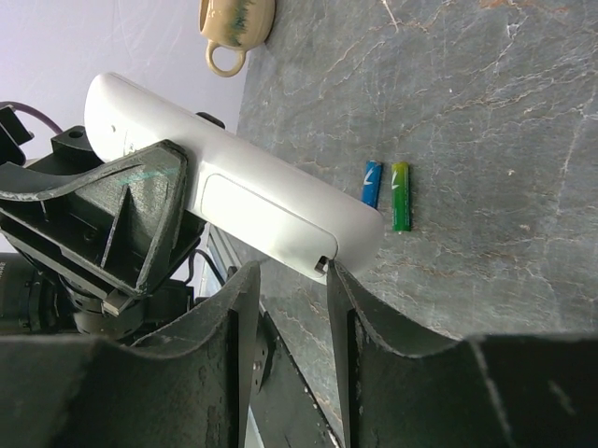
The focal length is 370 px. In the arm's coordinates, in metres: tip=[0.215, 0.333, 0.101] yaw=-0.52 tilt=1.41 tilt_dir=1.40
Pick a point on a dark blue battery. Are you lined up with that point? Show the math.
Dark blue battery: pixel (372, 179)
Where the gripper would land, going straight down: (308, 270)
Gap right in the picture ≈ -0.046 m, after correcting for the viewing angle (in raw pixels, the point is right of the landing spot)
Gap up in the picture ≈ 0.075 m
Picture right, in the arm's axes = (cos(yaw), sin(yaw)) = (cos(-0.52), sin(-0.52)) = (0.868, -0.497)
Picture up, in the arm's axes = (-sin(yaw), cos(yaw)) = (0.497, 0.868)
Move = gap right × picture right + gap up × picture up = -0.046 × (0.868, -0.497) + 0.075 × (0.497, 0.868) = (-0.003, 0.088) m
Goal = tip + move = (0.215, 0.333) + (-0.003, 0.088) = (0.212, 0.421) m
Length of the move = √((-0.003)² + 0.088²) = 0.088 m
Lined up (within 0.02 m)? 0.088 ≥ 0.02, so no
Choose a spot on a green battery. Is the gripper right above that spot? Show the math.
Green battery: pixel (402, 207)
Where the gripper would land, going straight down: (308, 270)
Gap right in the picture ≈ -0.022 m, after correcting for the viewing angle (in raw pixels, the point is right of the landing spot)
Gap up in the picture ≈ 0.046 m
Picture right, in the arm's axes = (cos(yaw), sin(yaw)) = (cos(-0.52), sin(-0.52)) = (0.868, -0.497)
Picture up, in the arm's axes = (-sin(yaw), cos(yaw)) = (0.497, 0.868)
Move = gap right × picture right + gap up × picture up = -0.022 × (0.868, -0.497) + 0.046 × (0.497, 0.868) = (0.004, 0.051) m
Goal = tip + move = (0.215, 0.333) + (0.004, 0.051) = (0.219, 0.384) m
Length of the move = √(0.004² + 0.051²) = 0.051 m
Lined up (within 0.02 m)? 0.051 ≥ 0.02, so no
